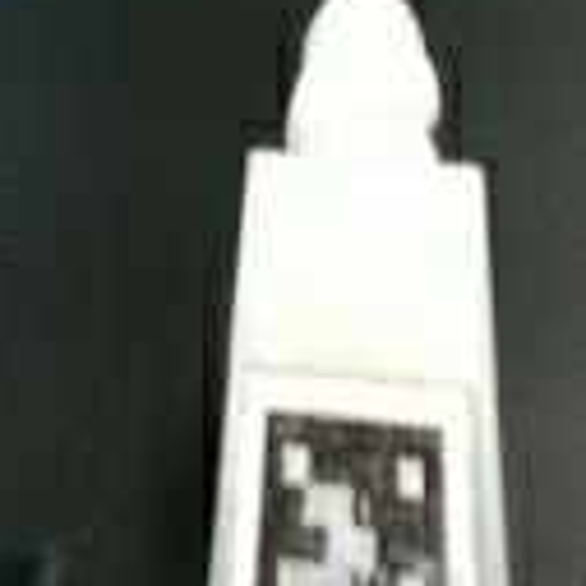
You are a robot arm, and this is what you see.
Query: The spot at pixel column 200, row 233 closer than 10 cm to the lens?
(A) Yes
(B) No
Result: B
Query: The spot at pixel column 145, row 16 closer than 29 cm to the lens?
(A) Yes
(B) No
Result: A
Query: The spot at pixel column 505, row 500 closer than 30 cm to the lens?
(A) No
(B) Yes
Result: B
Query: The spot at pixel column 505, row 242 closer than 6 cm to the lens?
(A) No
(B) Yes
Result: A
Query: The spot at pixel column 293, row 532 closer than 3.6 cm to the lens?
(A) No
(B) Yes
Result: A
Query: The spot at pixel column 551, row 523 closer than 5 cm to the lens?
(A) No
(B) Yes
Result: A
